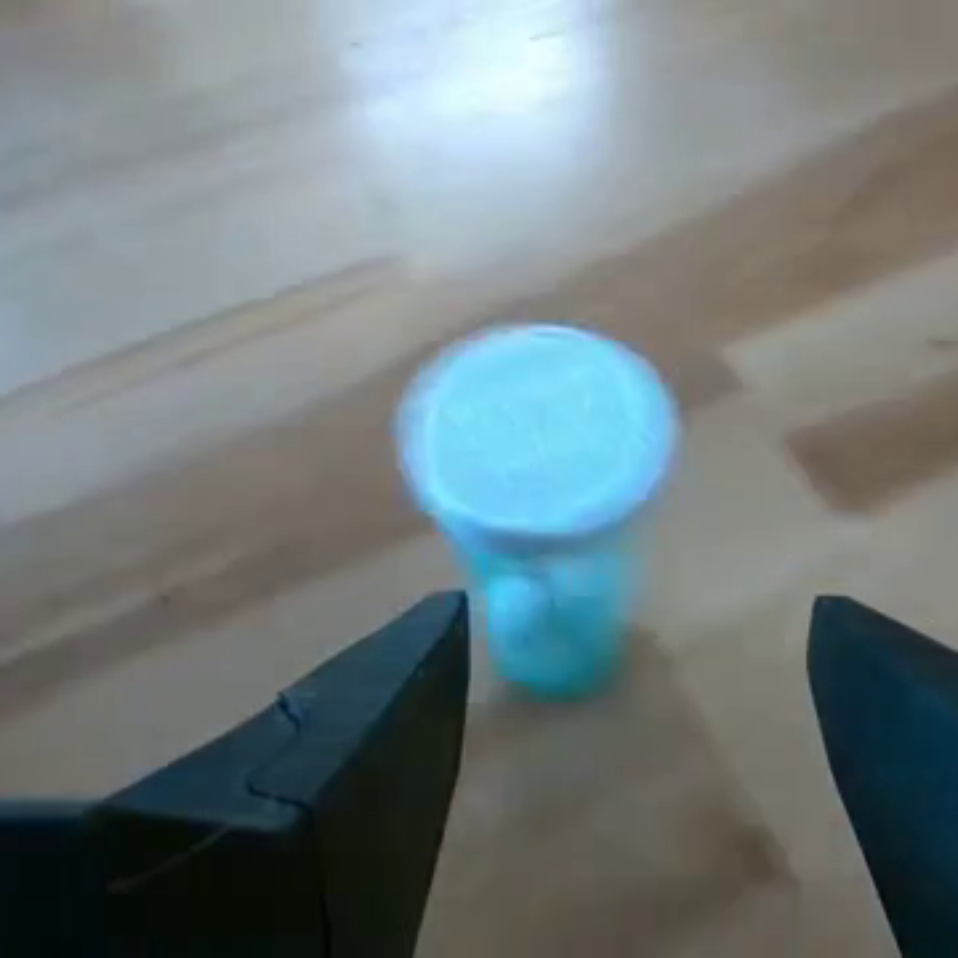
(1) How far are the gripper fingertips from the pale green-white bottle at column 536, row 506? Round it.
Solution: roughly 3 cm
